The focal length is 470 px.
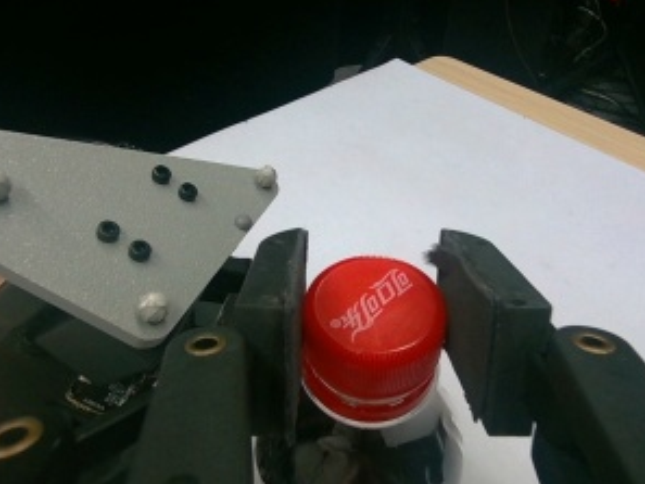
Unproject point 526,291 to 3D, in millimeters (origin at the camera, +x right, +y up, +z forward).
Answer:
(34, -8, 77)

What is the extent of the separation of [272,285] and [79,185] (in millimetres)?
46

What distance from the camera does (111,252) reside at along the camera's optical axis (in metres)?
0.091

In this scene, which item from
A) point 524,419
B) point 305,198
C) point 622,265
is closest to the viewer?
point 524,419

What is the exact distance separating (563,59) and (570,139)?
142.3cm

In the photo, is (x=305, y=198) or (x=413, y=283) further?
(x=305, y=198)

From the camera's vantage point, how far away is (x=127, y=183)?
10.1cm

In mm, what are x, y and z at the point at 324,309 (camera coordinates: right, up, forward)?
(0, -13, 93)

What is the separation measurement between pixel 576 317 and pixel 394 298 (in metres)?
0.288

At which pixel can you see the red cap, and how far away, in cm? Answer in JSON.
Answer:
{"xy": [374, 333], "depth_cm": 8.8}

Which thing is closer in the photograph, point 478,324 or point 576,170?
point 478,324

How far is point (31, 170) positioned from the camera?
0.295 feet

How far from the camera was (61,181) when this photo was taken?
0.303ft

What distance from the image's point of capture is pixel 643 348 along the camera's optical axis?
0.308 m

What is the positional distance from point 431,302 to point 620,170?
17.49 inches

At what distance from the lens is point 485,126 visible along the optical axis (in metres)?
0.502

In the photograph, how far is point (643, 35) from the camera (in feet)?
4.855

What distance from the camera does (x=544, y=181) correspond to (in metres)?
0.434
